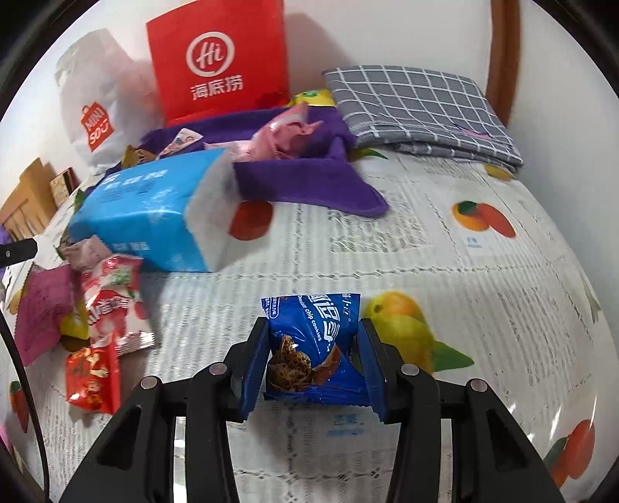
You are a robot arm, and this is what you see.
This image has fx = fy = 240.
Which is the closer of the two, the blue cookie packet at (x=316, y=349) or the spot at pixel (x=218, y=71)?
Options: the blue cookie packet at (x=316, y=349) | the spot at pixel (x=218, y=71)
Answer: the blue cookie packet at (x=316, y=349)
Estimate the distance that separates the spot at pixel (x=218, y=71) and the blue cookie packet at (x=316, y=349).
Options: 409 mm | 242 mm
Answer: 409 mm
If you measured from the camera, how much farther would the spot at pixel (x=370, y=279) be than the spot at pixel (x=442, y=332)?
Options: 27 mm | 12 mm | 6 mm
Answer: 27 mm
How far are the spot at pixel (x=234, y=77) and the spot at pixel (x=431, y=102) from each other?
Options: 204 mm | 553 mm | 911 mm | 336 mm
Answer: 336 mm
Work out whether the spot at pixel (x=316, y=224) or the spot at pixel (x=431, y=102) is the more distant one.
Options: the spot at pixel (x=316, y=224) | the spot at pixel (x=431, y=102)
Answer: the spot at pixel (x=431, y=102)
The spot at pixel (x=234, y=77) farther than the spot at pixel (x=287, y=171) by?
Options: 43 mm | 195 mm | 92 mm | 414 mm
Answer: 92 mm
How far do you reckon the spot at pixel (x=442, y=332) is from the spot at pixel (x=287, y=171)?
Options: 164 mm | 72 mm | 47 mm | 108 mm
Answer: 164 mm
